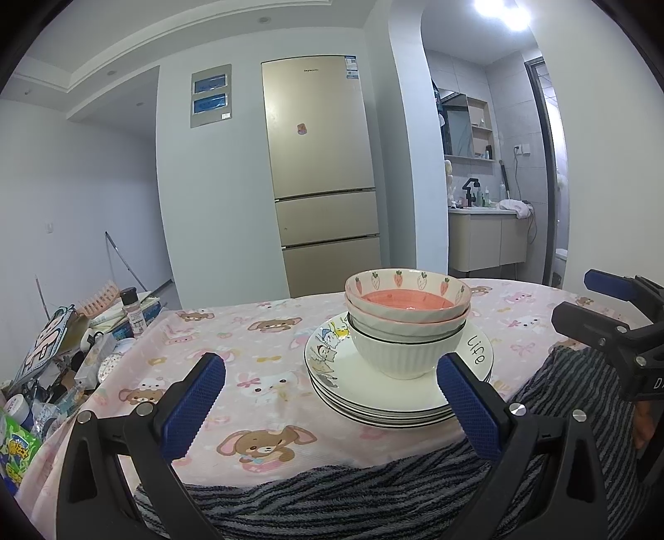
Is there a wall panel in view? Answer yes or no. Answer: yes
